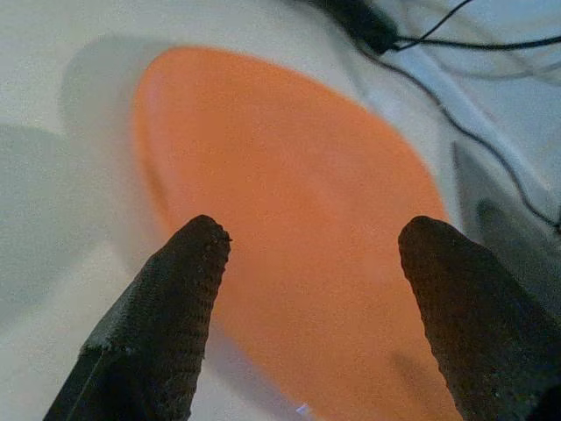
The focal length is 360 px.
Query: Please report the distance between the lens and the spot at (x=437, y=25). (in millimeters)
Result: 424 mm
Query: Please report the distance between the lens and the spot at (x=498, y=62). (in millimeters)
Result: 439 mm
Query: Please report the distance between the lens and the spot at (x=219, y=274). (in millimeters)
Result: 98 mm
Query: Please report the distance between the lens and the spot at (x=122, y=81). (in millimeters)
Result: 166 mm
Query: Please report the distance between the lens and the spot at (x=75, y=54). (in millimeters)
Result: 160 mm
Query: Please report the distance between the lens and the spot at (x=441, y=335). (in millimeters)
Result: 80 mm
